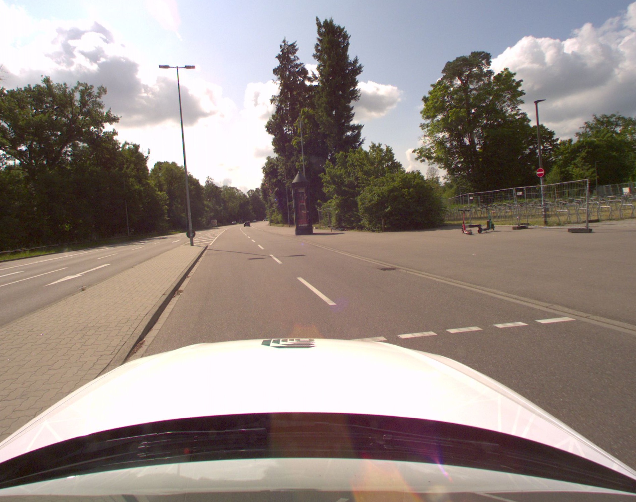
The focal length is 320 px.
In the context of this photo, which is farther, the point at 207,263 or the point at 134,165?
the point at 134,165

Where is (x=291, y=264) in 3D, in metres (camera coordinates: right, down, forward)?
(-0.97, 0.44, 11.32)

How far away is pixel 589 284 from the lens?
6.59m

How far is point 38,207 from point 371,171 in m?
36.1

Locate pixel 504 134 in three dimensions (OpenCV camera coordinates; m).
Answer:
(22.24, -14.02, 40.38)

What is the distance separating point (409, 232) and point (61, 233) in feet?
136

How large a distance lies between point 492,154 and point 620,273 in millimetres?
40288

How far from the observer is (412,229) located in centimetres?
2192

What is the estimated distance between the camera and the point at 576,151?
79.3m

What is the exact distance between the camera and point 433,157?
1985 inches

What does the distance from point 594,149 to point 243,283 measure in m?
94.5

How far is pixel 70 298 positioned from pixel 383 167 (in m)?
22.6

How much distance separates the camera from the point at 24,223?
1185 inches

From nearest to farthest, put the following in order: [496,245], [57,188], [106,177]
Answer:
[496,245]
[57,188]
[106,177]

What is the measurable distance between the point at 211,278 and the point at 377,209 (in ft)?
53.6

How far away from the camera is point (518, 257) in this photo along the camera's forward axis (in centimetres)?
975

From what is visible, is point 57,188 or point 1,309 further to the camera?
point 57,188

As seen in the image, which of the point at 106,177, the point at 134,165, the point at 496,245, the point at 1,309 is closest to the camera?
the point at 1,309

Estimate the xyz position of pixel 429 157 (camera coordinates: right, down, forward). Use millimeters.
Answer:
(16878, -14311, 50762)

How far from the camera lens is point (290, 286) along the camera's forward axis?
25.0ft

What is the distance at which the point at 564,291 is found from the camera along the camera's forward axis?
6.29m

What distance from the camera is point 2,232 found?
26952 mm
